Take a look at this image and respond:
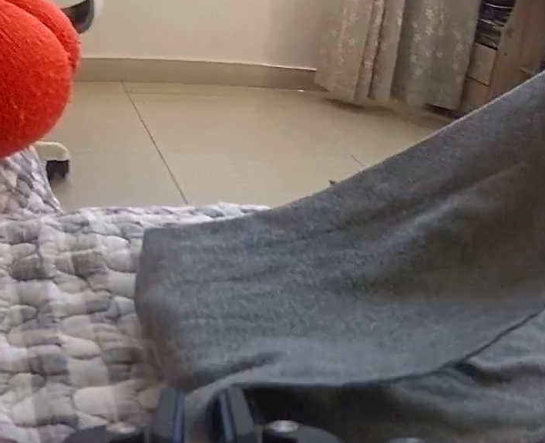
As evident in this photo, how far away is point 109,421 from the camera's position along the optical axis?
197mm

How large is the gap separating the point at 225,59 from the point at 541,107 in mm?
2106

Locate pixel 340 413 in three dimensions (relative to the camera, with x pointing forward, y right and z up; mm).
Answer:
(204, 26, -70)

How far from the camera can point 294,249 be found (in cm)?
27.1

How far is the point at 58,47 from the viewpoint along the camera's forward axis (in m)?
0.397

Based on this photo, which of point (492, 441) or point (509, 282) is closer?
point (492, 441)

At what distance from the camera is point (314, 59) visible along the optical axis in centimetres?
239.5

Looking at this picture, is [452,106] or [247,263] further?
[452,106]

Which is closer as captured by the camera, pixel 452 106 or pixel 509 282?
pixel 509 282

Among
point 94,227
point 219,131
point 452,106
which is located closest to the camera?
point 94,227

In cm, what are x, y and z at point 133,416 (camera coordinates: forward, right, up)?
(20.1, -5.1, -7.2)

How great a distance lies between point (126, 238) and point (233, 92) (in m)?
1.946

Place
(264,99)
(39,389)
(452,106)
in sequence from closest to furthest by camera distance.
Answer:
(39,389)
(264,99)
(452,106)

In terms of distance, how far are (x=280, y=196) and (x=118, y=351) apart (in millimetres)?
1211

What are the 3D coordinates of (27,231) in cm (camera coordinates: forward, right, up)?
(28.8, -13.0, -0.4)

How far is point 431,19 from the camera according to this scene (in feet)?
7.279

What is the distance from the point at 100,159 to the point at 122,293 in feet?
4.093

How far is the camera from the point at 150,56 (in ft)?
7.076

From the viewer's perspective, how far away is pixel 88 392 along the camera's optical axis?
0.207m

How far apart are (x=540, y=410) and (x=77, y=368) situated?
20.3 cm

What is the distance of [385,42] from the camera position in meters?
2.200

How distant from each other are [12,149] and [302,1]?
210.4cm

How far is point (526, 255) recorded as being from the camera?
0.839 ft
